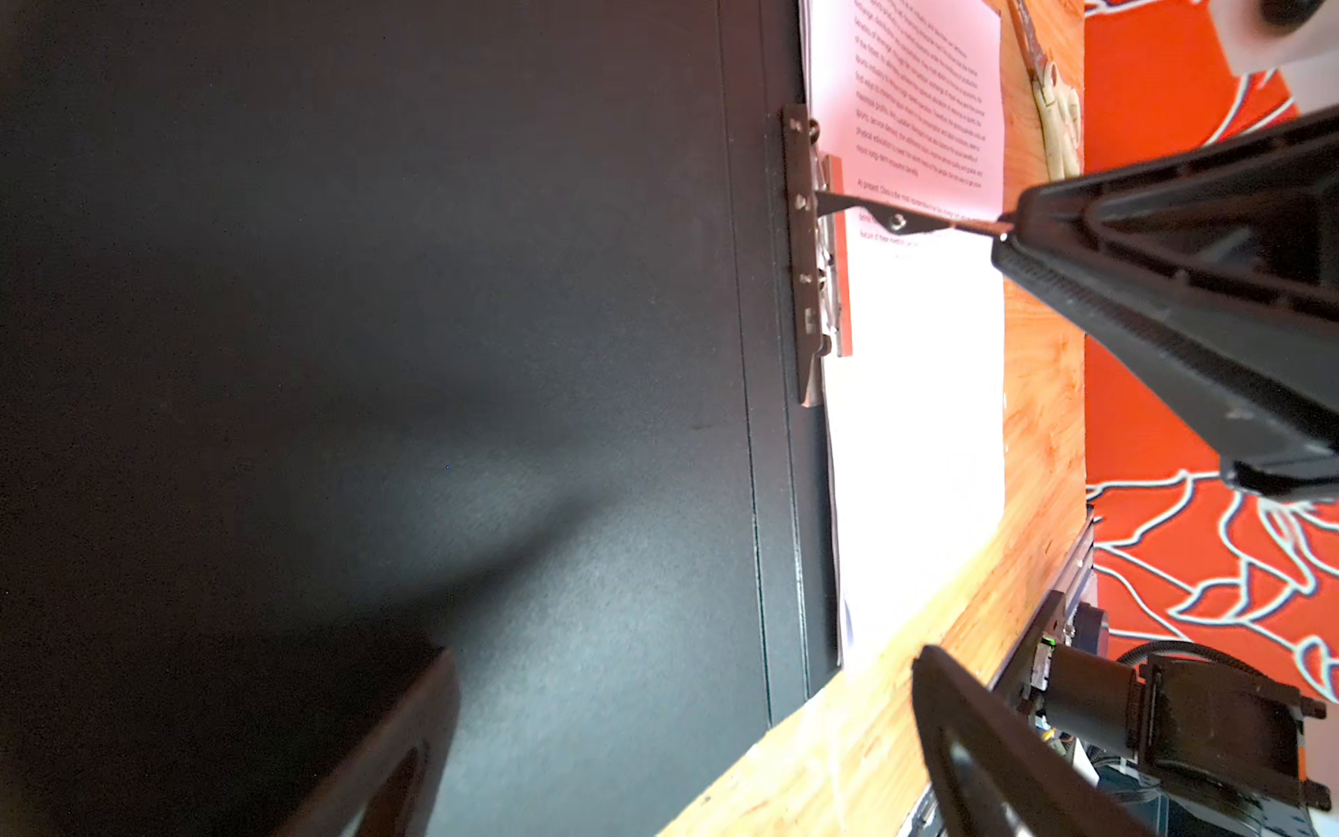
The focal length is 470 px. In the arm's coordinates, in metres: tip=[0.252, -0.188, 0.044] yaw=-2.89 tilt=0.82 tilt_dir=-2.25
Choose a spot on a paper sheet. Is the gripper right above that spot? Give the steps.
Paper sheet: at (904, 59)
Going straight down, the gripper lands at: (590, 621)
Gap right in the picture ≈ 0.174 m
Gap up in the picture ≈ 0.206 m
Picture right, in the arm's axes = (cos(yaw), sin(yaw)) = (cos(-2.89), sin(-2.89)) = (-0.969, -0.249)
Picture up, in the arm's axes = (-sin(yaw), cos(yaw)) = (0.249, -0.969)
Move = gap right × picture right + gap up × picture up = 0.174 × (-0.969, -0.249) + 0.206 × (0.249, -0.969) = (-0.117, -0.243) m
Goal = tip + move = (0.252, -0.188) + (-0.117, -0.243) = (0.135, -0.431) m
Length of the move = √((-0.117)² + (-0.243)²) = 0.270 m
Lined up (within 0.02 m)? 0.270 ≥ 0.02, so no
